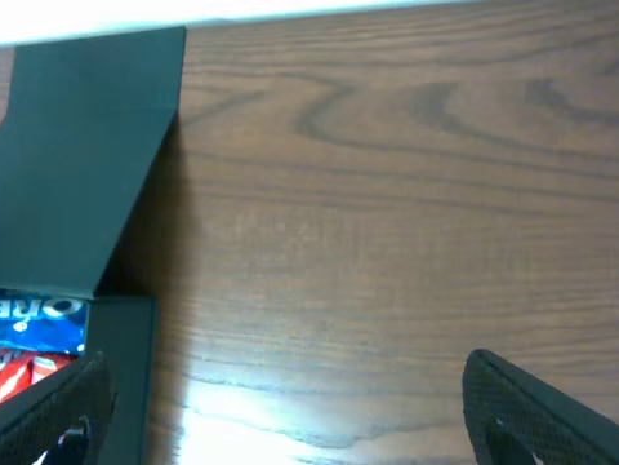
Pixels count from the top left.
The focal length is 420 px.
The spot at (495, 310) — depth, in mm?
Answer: 293 millimetres
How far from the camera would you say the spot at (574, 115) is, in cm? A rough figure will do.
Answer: 30 centimetres
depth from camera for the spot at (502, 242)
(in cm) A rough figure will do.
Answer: 30 centimetres
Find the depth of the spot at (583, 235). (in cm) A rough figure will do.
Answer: 29 centimetres
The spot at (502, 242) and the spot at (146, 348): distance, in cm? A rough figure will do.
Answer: 28 centimetres
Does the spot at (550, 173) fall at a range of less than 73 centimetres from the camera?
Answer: yes
